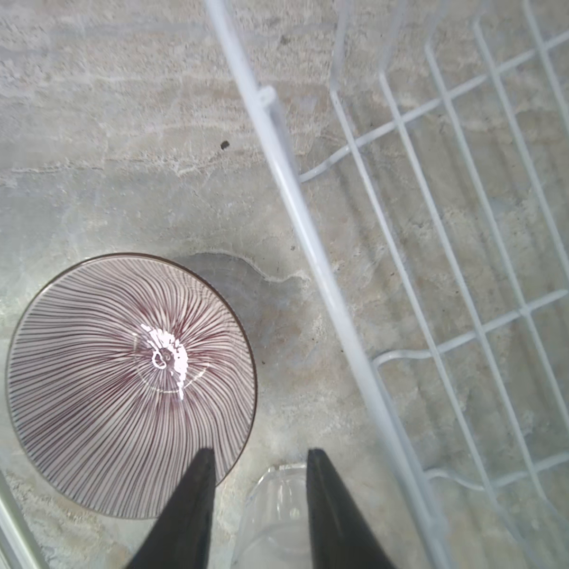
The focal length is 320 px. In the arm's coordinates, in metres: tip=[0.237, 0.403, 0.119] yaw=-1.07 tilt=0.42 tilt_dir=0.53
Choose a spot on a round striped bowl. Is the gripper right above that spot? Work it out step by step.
Round striped bowl: at (129, 384)
Where the gripper would land: (259, 363)
Offset right in the image: about -0.071 m
Offset up in the image: about -0.005 m
Image right, in the arm's axes = (cos(yaw), sin(yaw)) = (cos(-1.07), sin(-1.07)) = (0.480, -0.877)
Image up, in the arm's axes = (-sin(yaw), cos(yaw)) = (0.877, 0.480)
Move = offset right * image right + offset up * image up = -0.071 * (0.480, -0.877) + (-0.005) * (0.877, 0.480) = (-0.038, 0.060) m
Target = tip + move = (0.237, 0.403) + (-0.038, 0.060) = (0.199, 0.463) m
Length of the move = sqrt((-0.038)^2 + 0.060^2) = 0.071 m
Lined up (within 0.02 m)? 0.071 >= 0.02, so no
